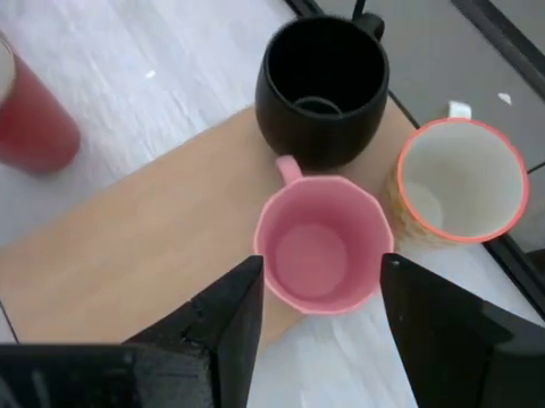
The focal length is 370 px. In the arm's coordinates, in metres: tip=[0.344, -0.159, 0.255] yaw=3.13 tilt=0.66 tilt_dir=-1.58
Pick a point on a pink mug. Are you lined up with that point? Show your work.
Pink mug: at (325, 252)
Spot straight below the gripper: (296, 303)
Gap right in the picture: about 0.023 m
Gap up in the picture: about 0.040 m
Picture right, in the arm's axes = (cos(yaw), sin(yaw)) = (cos(3.13), sin(3.13)) = (-1.000, 0.012)
Picture up, in the arm's axes = (-sin(yaw), cos(yaw)) = (-0.012, -1.000)
Move = gap right * picture right + gap up * picture up = 0.023 * (-1.000, 0.012) + 0.040 * (-0.012, -1.000) = (-0.023, -0.040) m
Goal = tip + move = (0.344, -0.159) + (-0.023, -0.040) = (0.321, -0.199) m
Distance to move = sqrt((-0.023)^2 + (-0.040)^2) = 0.046 m
Lined up (within 0.02 m)? 0.046 >= 0.02, so no
